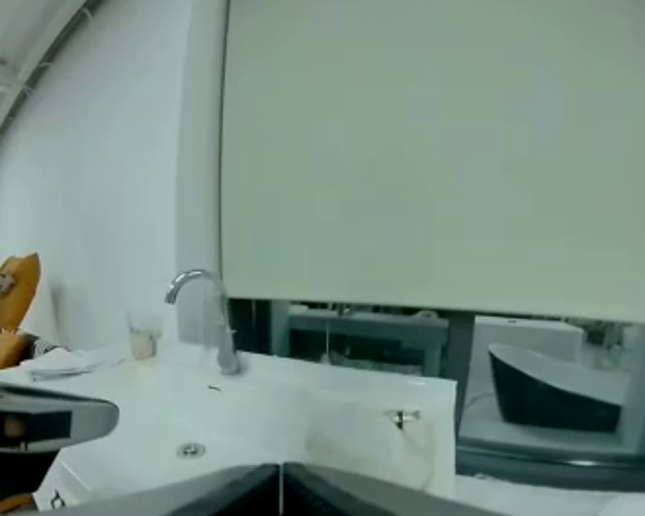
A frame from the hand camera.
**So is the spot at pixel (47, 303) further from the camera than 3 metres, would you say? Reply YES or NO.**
NO

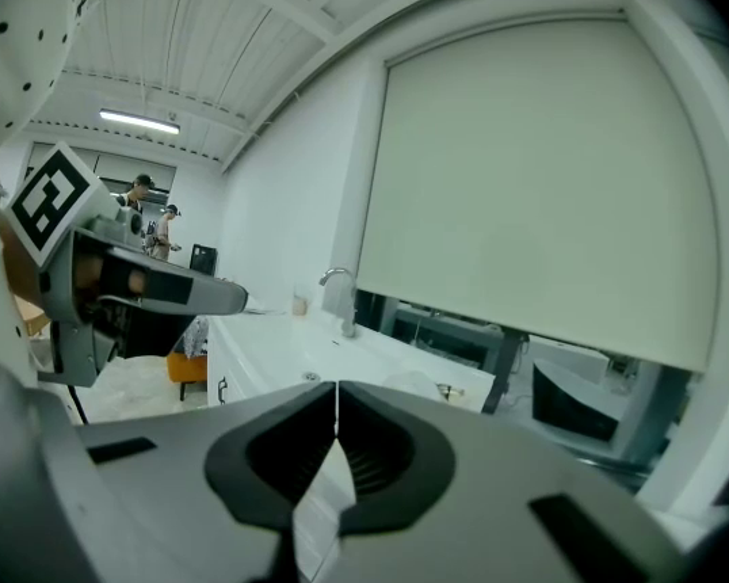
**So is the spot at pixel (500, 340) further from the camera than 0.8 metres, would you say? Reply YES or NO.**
YES

